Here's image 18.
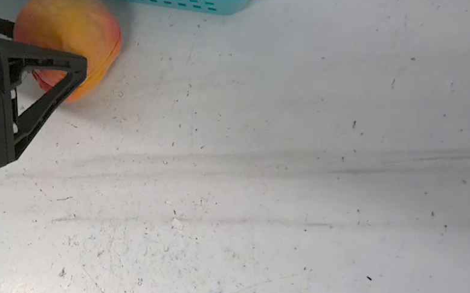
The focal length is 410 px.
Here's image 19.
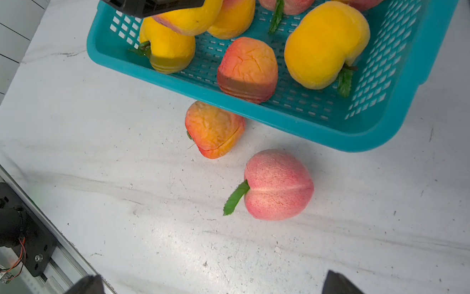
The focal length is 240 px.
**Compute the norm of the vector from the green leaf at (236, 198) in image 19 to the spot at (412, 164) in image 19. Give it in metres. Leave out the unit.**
0.191

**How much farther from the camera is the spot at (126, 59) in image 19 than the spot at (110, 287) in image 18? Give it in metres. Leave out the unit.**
0.053

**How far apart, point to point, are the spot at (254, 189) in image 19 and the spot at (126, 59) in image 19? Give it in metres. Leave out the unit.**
0.252

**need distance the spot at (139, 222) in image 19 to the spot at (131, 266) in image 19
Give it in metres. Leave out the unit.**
0.059

